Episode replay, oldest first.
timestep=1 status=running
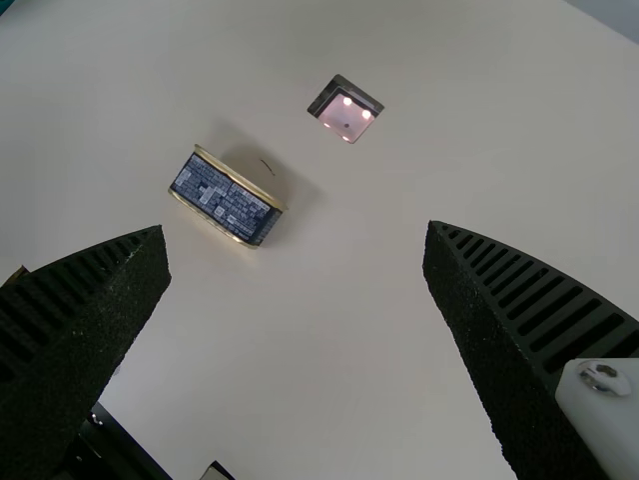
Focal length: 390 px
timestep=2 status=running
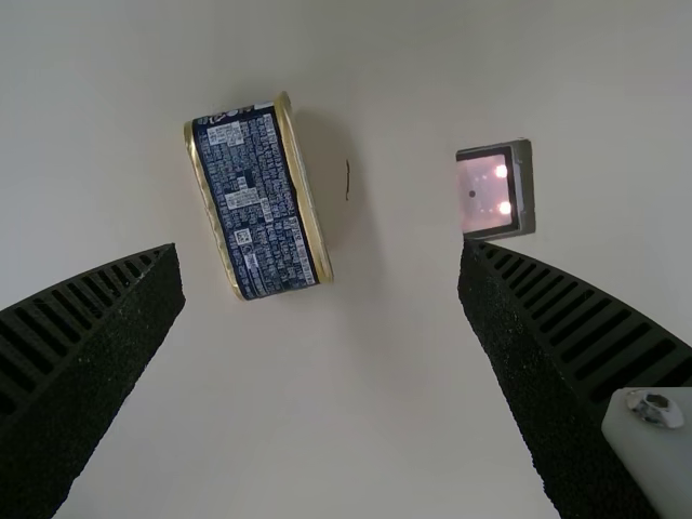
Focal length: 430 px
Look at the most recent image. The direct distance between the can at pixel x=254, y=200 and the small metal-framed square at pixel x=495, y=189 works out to 15.8cm.
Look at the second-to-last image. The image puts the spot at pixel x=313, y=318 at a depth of 36.9cm.
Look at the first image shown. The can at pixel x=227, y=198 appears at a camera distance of 33.9cm.
